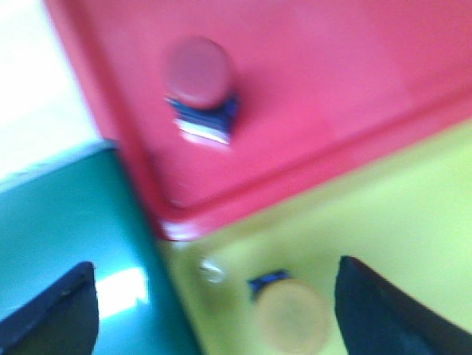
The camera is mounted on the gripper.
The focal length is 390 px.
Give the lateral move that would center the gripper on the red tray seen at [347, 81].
right: 9.3 cm
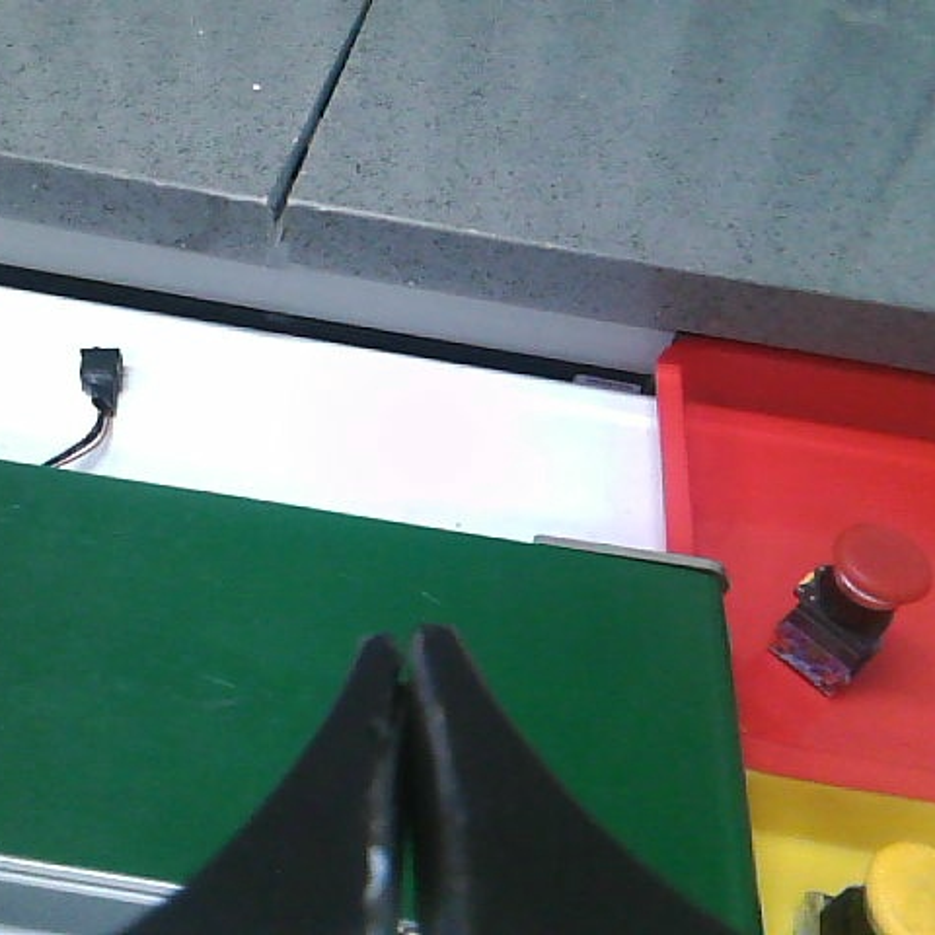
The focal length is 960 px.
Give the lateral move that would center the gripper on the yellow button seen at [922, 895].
right: 15.6 cm
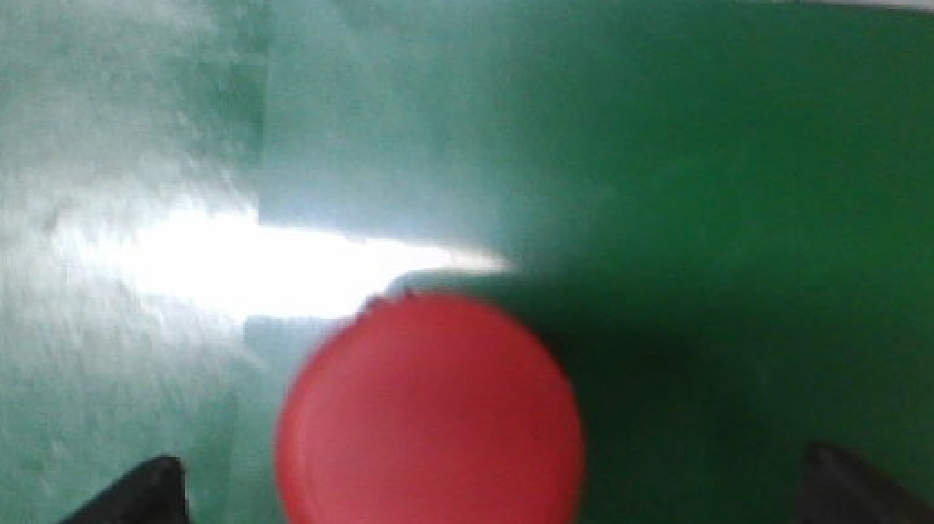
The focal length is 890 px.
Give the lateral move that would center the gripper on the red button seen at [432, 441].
left: 1.1 cm
